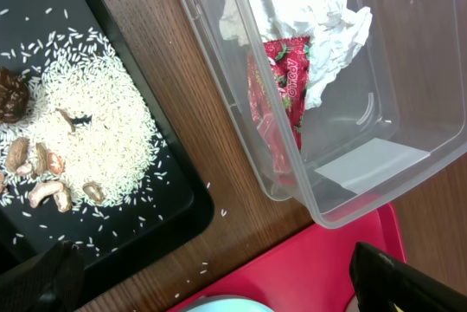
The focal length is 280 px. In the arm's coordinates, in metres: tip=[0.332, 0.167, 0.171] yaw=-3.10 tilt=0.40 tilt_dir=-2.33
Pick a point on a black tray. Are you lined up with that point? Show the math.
Black tray: pixel (145, 242)
Where the gripper would land: (160, 158)
Gap right in the image: about -0.016 m
Gap up in the image: about -0.082 m
Image right, in the arm's axes = (cos(yaw), sin(yaw)) = (cos(-3.10), sin(-3.10)) = (-0.999, -0.042)
Image up, in the arm's axes = (-sin(yaw), cos(yaw)) = (0.042, -0.999)
Move = gap right * image right + gap up * image up = -0.016 * (-0.999, -0.042) + (-0.082) * (0.042, -0.999) = (0.013, 0.083) m
New position = tip + move = (0.332, 0.167) + (0.013, 0.083) = (0.345, 0.250) m
Length of the move = sqrt(0.013^2 + 0.083^2) = 0.084 m
Lined up (within 0.02 m)? 0.084 >= 0.02, so no
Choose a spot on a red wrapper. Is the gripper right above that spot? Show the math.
Red wrapper: pixel (286, 50)
Where the gripper would land: (160, 158)
Gap right in the image: about 0.111 m
Gap up in the image: about 0.099 m
Image right, in the arm's axes = (cos(yaw), sin(yaw)) = (cos(-3.10), sin(-3.10)) = (-0.999, -0.042)
Image up, in the arm's axes = (-sin(yaw), cos(yaw)) = (0.042, -0.999)
Move = gap right * image right + gap up * image up = 0.111 * (-0.999, -0.042) + 0.099 * (0.042, -0.999) = (-0.107, -0.104) m
New position = tip + move = (0.332, 0.167) + (-0.107, -0.104) = (0.225, 0.063) m
Length of the move = sqrt((-0.107)^2 + (-0.104)^2) = 0.149 m
Lined up (within 0.02 m)? 0.149 >= 0.02, so no
